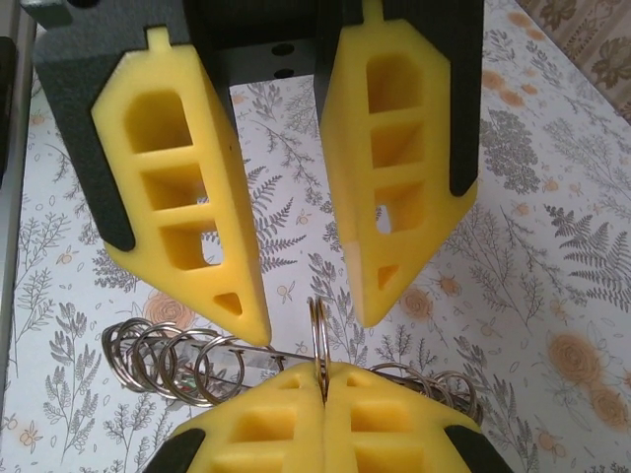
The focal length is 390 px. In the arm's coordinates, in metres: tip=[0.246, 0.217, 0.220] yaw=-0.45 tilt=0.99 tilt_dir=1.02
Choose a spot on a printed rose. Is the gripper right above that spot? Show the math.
Printed rose: pixel (573, 355)
Spot straight below the gripper: (278, 439)
Offset right in the image ≈ 0.252 m
Offset up in the image ≈ 0.061 m
Image right, in the arm's axes = (cos(yaw), sin(yaw)) = (cos(-0.45), sin(-0.45)) = (0.900, -0.435)
Image up, in the arm's axes = (-sin(yaw), cos(yaw)) = (0.435, 0.900)
Move = offset right × image right + offset up × image up = 0.252 × (0.900, -0.435) + 0.061 × (0.435, 0.900) = (0.253, -0.055) m
Goal = tip + move = (0.246, 0.217) + (0.253, -0.055) = (0.499, 0.162) m
Length of the move = √(0.253² + (-0.055)²) = 0.259 m
Lined up (within 0.02 m)? 0.259 ≥ 0.02, so no
